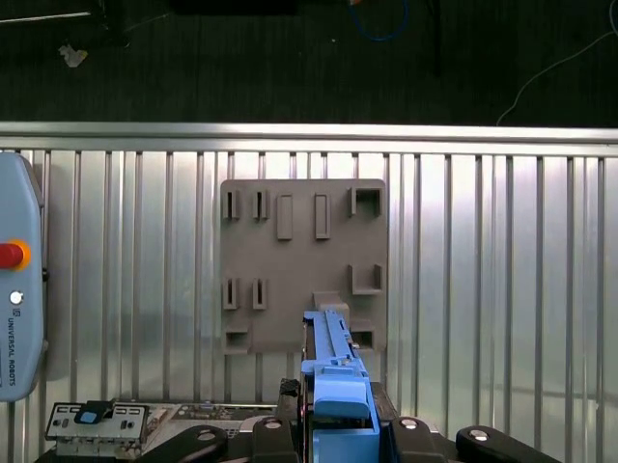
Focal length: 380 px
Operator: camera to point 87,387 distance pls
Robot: It's roughly 48.7 centimetres from the lens.
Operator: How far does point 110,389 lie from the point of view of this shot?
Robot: The depth is 48.7 centimetres.
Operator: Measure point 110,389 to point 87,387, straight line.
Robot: Close to 3.0 centimetres.
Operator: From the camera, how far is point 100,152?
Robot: 48.8 centimetres from the camera.
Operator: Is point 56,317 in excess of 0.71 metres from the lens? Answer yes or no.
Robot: no
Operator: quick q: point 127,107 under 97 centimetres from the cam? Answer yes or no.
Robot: no
